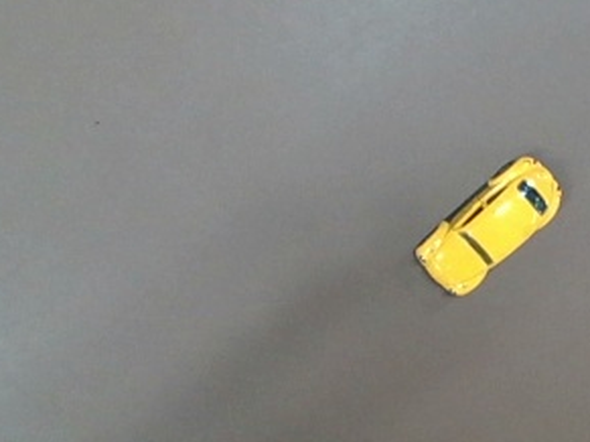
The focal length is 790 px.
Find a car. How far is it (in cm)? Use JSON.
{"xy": [489, 230], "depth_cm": 52.0}
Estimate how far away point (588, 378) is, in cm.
57.6
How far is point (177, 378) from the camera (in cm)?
56.4
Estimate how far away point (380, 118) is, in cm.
53.4
